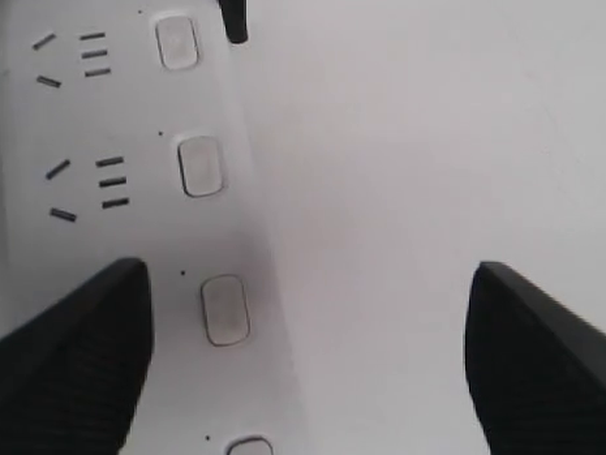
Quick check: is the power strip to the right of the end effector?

no

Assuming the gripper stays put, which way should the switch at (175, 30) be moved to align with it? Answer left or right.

right

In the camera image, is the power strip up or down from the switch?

down

